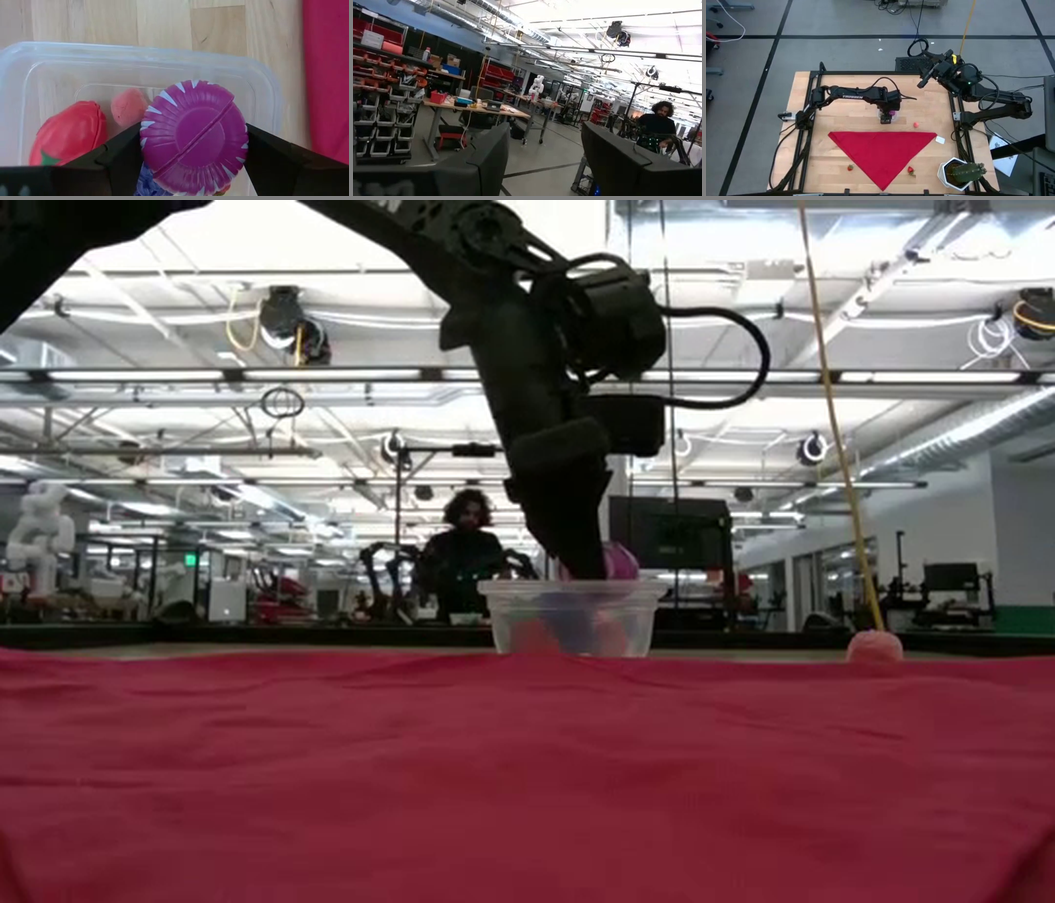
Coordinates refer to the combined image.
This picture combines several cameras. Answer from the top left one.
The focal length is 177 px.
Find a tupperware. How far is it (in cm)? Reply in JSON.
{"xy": [261, 93], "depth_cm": 15.5}
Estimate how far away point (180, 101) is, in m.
0.081
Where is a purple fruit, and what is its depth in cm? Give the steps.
Location: (192, 135)
Opposite edges: (140, 137), (247, 137)
Size in the image = 247 - 140 = 107 px
Real size ~ 5.0 cm
Distance = focal length * real size / size in the image = 177 * 5.0 / 107 = 8.3 cm
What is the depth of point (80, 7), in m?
0.155
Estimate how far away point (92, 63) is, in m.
0.154
